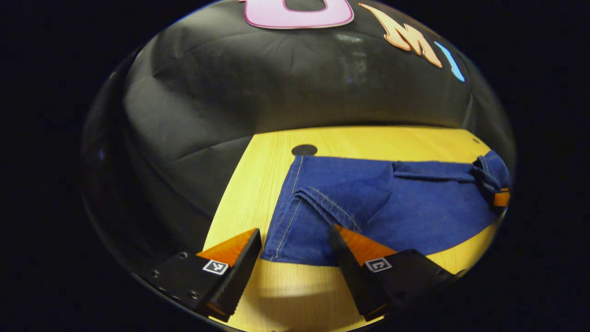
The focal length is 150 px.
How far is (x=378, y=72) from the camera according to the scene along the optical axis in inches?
10.24

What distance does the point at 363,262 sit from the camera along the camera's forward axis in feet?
0.232

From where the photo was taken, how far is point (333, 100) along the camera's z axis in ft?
1.095

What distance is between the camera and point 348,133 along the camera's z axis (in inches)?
14.51

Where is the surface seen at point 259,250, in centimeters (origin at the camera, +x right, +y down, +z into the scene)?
(-3.7, 9.5, 12.8)

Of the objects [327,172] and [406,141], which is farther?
[406,141]

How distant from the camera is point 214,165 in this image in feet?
1.352

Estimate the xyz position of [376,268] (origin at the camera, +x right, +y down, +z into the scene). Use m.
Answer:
(0.047, 0.066, 0.057)

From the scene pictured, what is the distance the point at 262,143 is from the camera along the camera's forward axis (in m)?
0.379

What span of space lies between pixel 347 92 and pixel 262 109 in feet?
0.744

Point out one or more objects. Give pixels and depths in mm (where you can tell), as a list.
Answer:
- yellow table [258,184]: 255 mm
- jeans [396,207]: 155 mm
- bunched waist [491,168]

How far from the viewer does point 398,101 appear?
0.316m

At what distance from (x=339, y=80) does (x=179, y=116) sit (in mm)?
438

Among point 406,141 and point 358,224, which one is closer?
point 358,224

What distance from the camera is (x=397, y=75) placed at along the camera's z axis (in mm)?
255

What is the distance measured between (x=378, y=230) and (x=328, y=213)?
6.6cm

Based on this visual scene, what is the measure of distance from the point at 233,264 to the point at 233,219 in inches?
5.22

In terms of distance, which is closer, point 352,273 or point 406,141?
point 352,273
